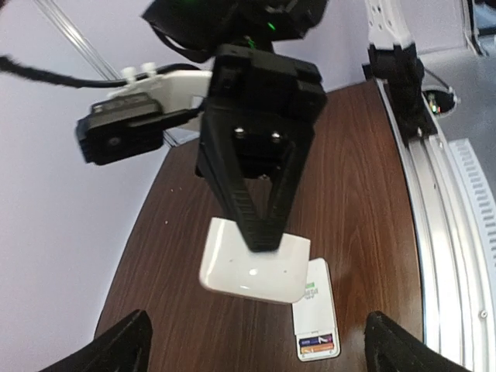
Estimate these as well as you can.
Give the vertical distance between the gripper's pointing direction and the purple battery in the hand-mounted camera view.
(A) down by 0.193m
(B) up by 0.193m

A

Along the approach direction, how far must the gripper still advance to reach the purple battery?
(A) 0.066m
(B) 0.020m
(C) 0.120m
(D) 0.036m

C

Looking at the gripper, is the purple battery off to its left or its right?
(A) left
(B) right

B

